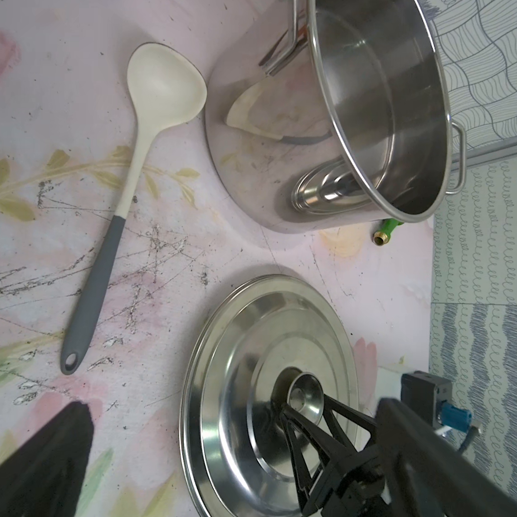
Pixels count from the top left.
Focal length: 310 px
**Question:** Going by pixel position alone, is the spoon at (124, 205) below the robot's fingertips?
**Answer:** no

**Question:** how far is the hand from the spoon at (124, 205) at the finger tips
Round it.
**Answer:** 9 inches

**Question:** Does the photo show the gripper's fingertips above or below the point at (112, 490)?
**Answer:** above

